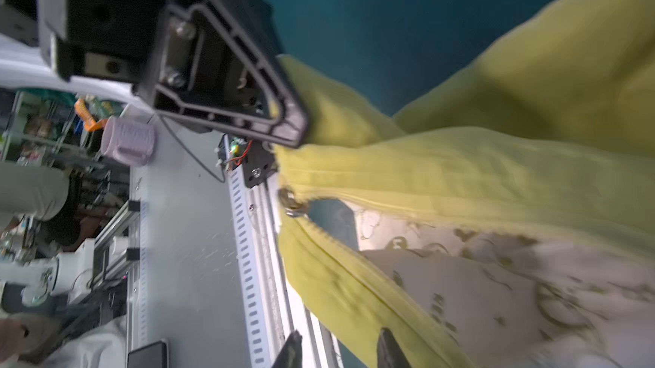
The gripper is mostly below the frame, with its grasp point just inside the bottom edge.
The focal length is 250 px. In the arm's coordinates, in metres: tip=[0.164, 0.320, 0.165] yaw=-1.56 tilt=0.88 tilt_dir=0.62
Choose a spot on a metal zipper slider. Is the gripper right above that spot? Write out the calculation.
Metal zipper slider: at (292, 205)
Where the gripper would land: (346, 337)
Gap right in the picture: about -0.023 m
Gap up in the picture: about 0.053 m
Picture right, in the arm's axes = (cos(yaw), sin(yaw)) = (cos(-1.56), sin(-1.56)) = (0.011, -1.000)
Picture up, in the arm's axes = (-sin(yaw), cos(yaw)) = (1.000, 0.011)
Move = gap right * picture right + gap up * picture up = -0.023 * (0.011, -1.000) + 0.053 * (1.000, 0.011) = (0.053, 0.024) m
Target = tip + move = (0.164, 0.320) + (0.053, 0.024) = (0.217, 0.344) m
Distance to move = sqrt(0.053^2 + 0.024^2) = 0.058 m
Lined up (within 0.02 m)? 0.058 >= 0.02, so no
